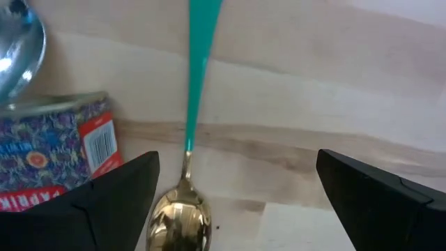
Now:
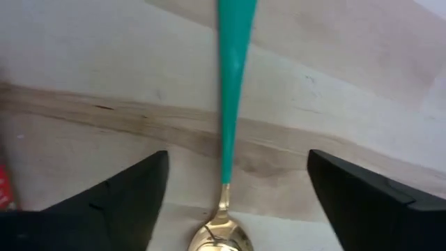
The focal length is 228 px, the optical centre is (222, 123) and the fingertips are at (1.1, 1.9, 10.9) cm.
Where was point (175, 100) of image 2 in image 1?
[229, 120]
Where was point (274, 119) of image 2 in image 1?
[303, 125]
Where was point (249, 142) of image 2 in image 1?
[286, 145]
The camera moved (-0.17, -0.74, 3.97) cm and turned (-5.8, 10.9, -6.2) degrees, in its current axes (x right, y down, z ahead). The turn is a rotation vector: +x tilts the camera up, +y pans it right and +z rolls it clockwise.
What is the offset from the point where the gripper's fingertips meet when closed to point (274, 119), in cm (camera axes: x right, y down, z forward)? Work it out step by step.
In image 1: (303, 125)
Lens distortion: small
Corrected for the turn = (303, 125) rotated by (5.8, -10.9, 6.2) degrees = (257, 108)
Parallax in x = 257 - 274 = -17 px
Pixels from centre = 257 - 222 = 35 px
Depth = (focal length * move right - pixels from centre * move ahead) / parallax = (228 * (-0.17) - 35 * 3.97) / (-17) = (-38.76 - 138.95) / (-17) = -177.71 / (-17) = 10.5 cm
Right of the camera = (x - centre x) * depth / focal length = (274 - 222) * 10.5 / 228 = 2.4 cm
Down from the camera = (y - centre y) * depth / focal length = (119 - 123) * 10.5 / 228 = -0.2 cm
Offset = (right, down, depth) - fingertips = (2.4, -0.2, 10.5) - (1.1, 1.9, 10.9) = (1.3, -2.1, -0.4) cm
Would closing now pinch that exact spot? no
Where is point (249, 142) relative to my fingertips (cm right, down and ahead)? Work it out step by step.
In image 1: (286, 145)
Lens distortion: small
Corrected for the turn = (286, 145) rotated by (5.8, -10.9, 6.2) degrees = (239, 126)
Parallax in y = 126 - 142 = -16 px
Pixels from centre = 126 - 123 = 3 px
Depth = (focal length * move down - pixels from centre * move ahead) / parallax = (228 * (-0.74) - 3 * 3.97) / (-16) = (-168.72 - 11.91) / (-16) = -180.63 / (-16) = 11.3 cm
Right of the camera = (x - centre x) * depth / focal length = (249 - 222) * 11.3 / 228 = 1.3 cm
Down from the camera = (y - centre y) * depth / focal length = (142 - 123) * 11.3 / 228 = 0.9 cm
Offset = (right, down, depth) - fingertips = (1.3, 0.9, 11.3) - (1.1, 1.9, 10.9) = (0.2, -1.0, 0.4) cm
Would closing now pinch that exact spot? maybe
